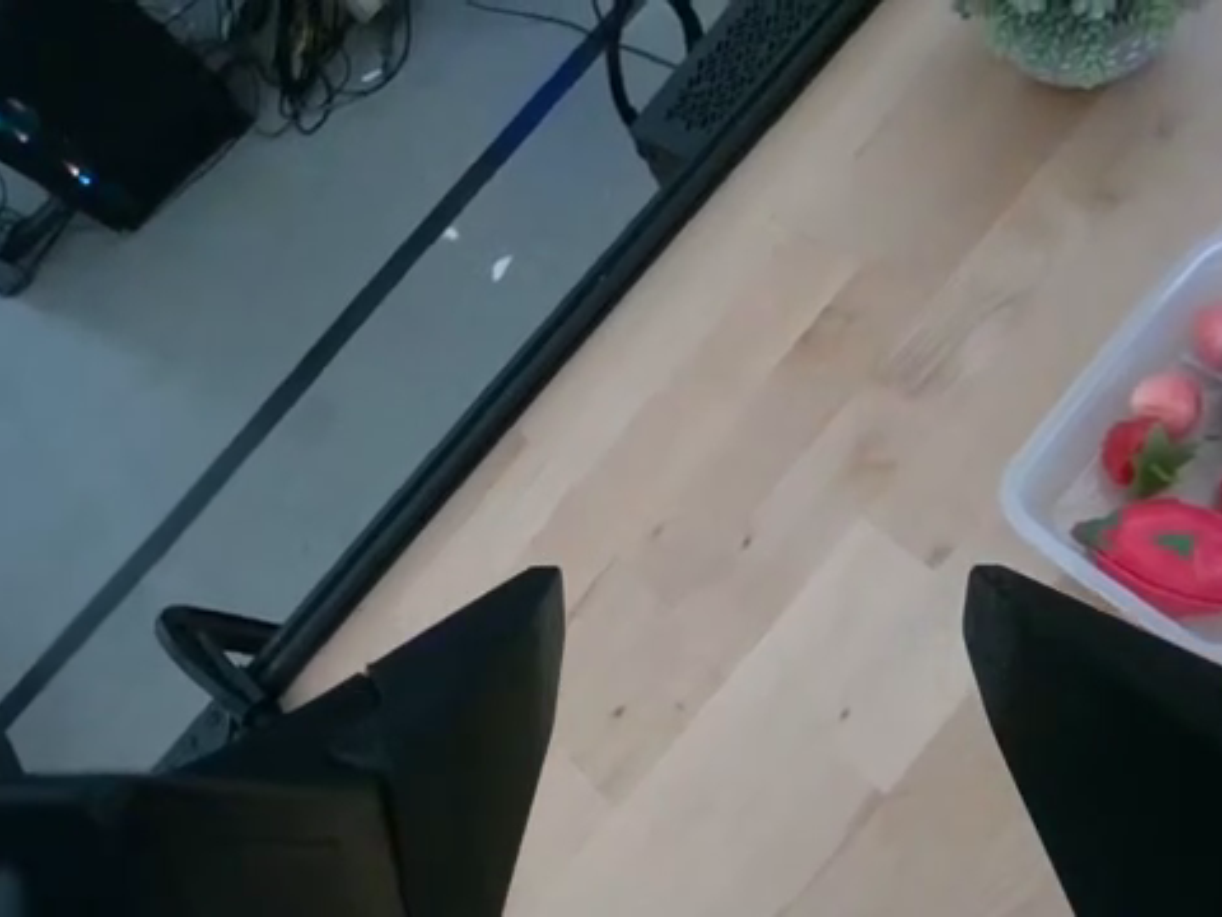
Q1. To group a napkin with the pink fruit at 1167,393, which side of the photo, left or right, should it be placed on?
A: right
B: left
A1. A: right

Q2. Pulling the pink fruit at 1167,393 toward the side edge of the photo it's closest to: right or left?
A: right
B: left
A2. A: right

